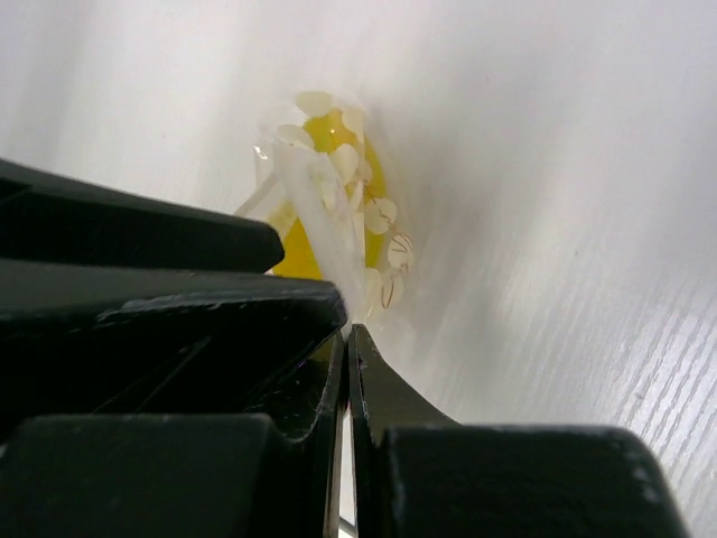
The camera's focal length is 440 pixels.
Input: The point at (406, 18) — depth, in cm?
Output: 24 cm.
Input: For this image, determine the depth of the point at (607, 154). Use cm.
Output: 20 cm.
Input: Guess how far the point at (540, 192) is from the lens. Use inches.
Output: 8 in.
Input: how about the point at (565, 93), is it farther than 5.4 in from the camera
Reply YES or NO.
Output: YES.
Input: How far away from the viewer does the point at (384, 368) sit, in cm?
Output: 11 cm.
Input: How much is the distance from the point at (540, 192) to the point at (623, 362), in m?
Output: 0.08 m.
